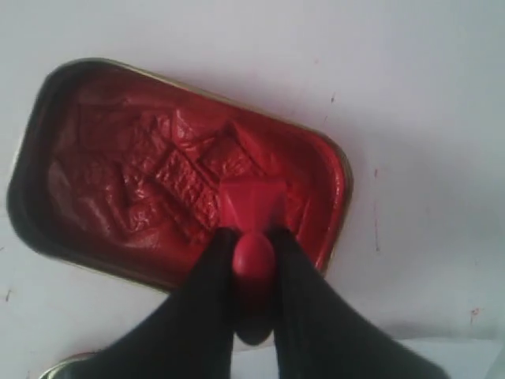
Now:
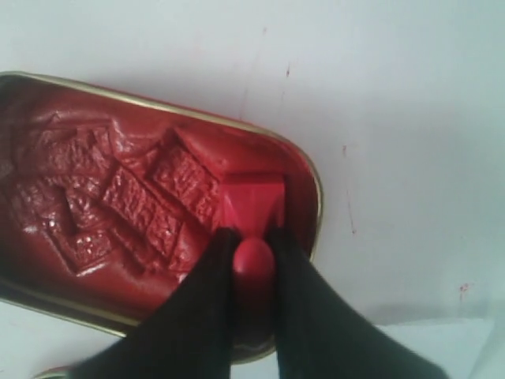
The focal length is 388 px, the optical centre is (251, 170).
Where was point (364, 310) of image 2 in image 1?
[381, 322]
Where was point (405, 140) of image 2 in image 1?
[432, 169]
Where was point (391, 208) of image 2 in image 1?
[414, 229]
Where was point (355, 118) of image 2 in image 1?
[388, 144]
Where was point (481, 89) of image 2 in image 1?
[503, 132]
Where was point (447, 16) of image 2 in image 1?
[478, 64]
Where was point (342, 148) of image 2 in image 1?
[374, 171]
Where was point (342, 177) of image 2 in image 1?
[371, 196]
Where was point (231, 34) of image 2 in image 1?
[286, 60]
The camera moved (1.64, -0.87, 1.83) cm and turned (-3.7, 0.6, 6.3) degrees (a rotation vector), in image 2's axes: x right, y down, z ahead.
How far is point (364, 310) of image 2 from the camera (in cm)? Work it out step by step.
In image 1: (381, 322)
Lens distortion: small
With the camera's turn undone = (381, 322) rotated by (3.7, -0.6, -6.3) degrees = (388, 279)
Shift in y = 279 - 310 = -31 px
Pixels from centre = 279 - 170 = 109 px
Depth = (focal length · move down - pixels from centre · move ahead) / shift = (388 · (-0.87) - 109 · 1.83) / (-31) = (-337.56 - 199.47) / (-31) = -537.03 / (-31) = 17.3 cm
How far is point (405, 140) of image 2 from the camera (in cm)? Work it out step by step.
In image 1: (432, 169)
Lens distortion: small
With the camera's turn undone = (432, 169) rotated by (3.7, -0.6, -6.3) degrees = (425, 124)
Shift in x = 425 - 405 = 20 px
Pixels from centre = 425 - 251 = 174 px
Depth = (focal length · move right - pixels from centre · move ahead) / shift = (388 · 1.64 - 174 · 1.83) / 20 = (636.32 - 318.42) / 20 = 317.9 / 20 = 15.9 cm
